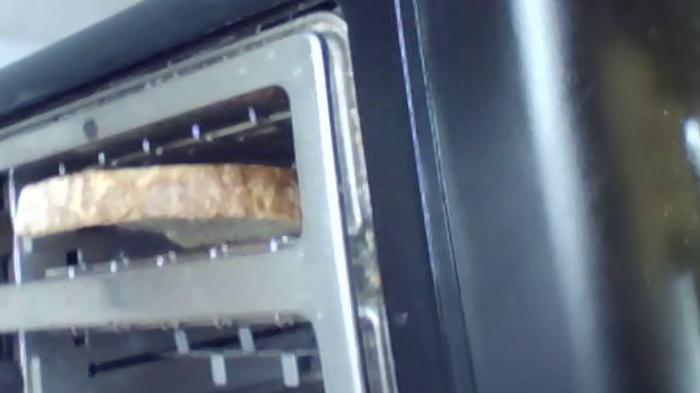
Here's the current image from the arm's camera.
Query: Is pixel (348, 244) nearer to the point the photo was taken from than pixel (593, 219)? Write 1 for yes and 0 for no.
Result: 0
Query: Is pixel (582, 175) nearer to the point the photo was taken from than pixel (339, 154)? Write 1 for yes and 0 for no.
Result: 1
Query: What is the Euclidean distance between pixel (348, 244) and pixel (339, 154)? Answer in cm. Leave out the unit.
Result: 2.5
Query: What's the as-the-crow-flies distance from pixel (582, 175) to pixel (593, 219)? Answer in cm. Leave out the unit.
Result: 1.0
